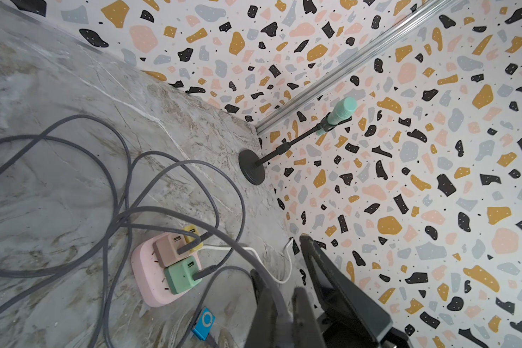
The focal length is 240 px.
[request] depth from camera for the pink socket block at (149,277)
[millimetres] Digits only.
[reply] 348
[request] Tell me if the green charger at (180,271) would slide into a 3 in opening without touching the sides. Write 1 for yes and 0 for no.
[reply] 1
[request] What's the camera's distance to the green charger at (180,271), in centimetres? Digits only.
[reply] 35.0
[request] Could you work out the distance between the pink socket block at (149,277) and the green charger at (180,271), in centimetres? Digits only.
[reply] 4.5
